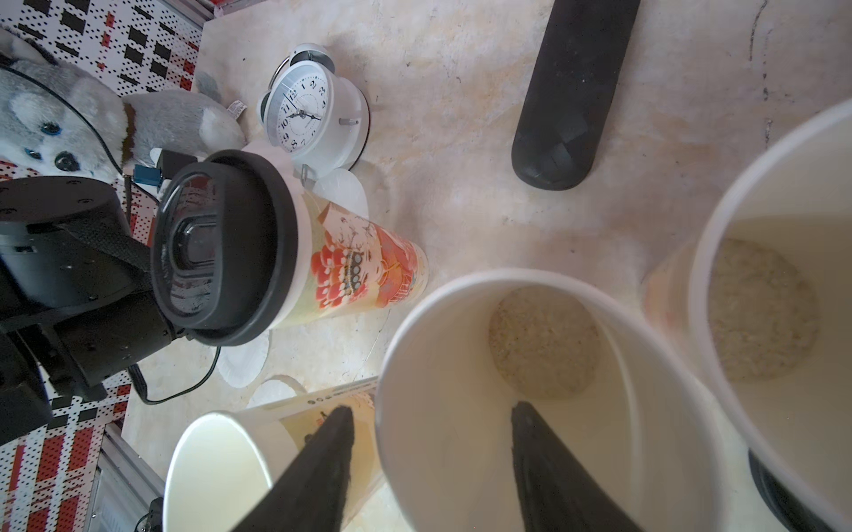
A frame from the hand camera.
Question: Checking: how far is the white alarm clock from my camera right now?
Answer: Approximately 0.32 meters.

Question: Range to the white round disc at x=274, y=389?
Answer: Maybe 0.36 meters.

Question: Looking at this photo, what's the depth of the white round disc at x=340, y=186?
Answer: That's 0.35 meters.

